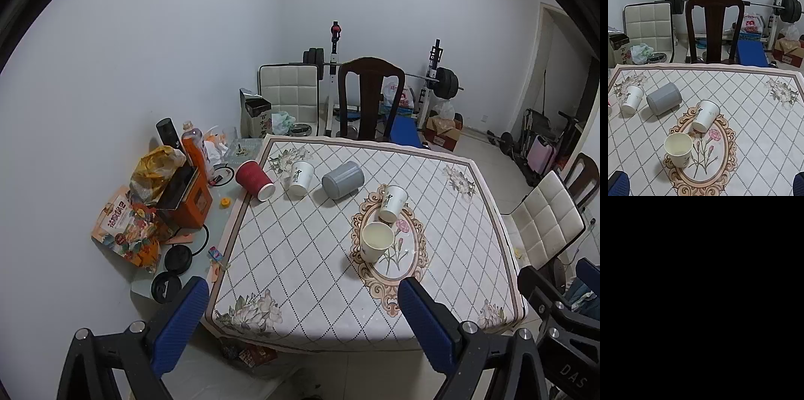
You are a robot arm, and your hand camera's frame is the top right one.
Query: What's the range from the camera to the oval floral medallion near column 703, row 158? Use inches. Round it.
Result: 23 in
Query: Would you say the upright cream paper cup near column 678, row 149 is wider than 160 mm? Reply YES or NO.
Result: NO
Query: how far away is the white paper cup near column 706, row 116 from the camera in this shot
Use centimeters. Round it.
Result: 62 cm
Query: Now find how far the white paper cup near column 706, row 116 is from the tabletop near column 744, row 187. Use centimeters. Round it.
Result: 25 cm
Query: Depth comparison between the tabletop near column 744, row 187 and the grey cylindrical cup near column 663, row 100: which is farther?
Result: The grey cylindrical cup
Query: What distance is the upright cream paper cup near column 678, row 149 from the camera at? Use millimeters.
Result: 507 mm
